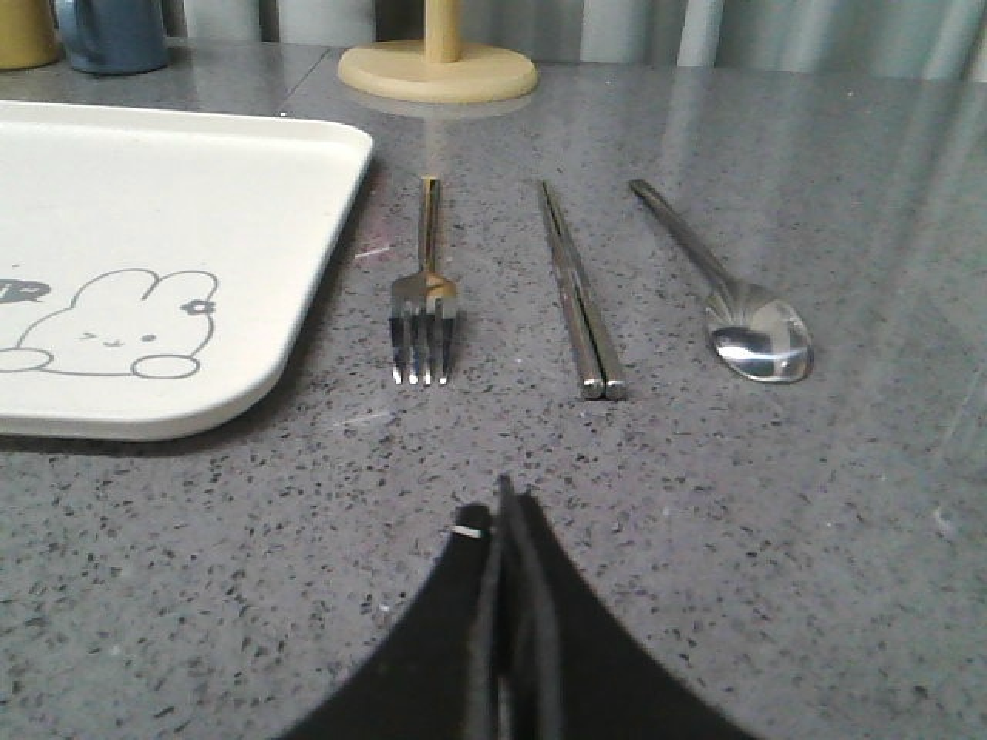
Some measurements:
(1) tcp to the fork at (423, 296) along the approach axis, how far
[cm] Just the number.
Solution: 16.0
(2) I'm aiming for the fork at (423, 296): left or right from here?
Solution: left
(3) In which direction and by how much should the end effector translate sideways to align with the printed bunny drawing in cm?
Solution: 12.7 to the left
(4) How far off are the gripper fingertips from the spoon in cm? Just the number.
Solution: 18.6
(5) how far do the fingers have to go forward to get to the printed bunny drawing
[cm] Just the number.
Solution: 15.0
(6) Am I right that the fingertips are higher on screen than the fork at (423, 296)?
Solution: no
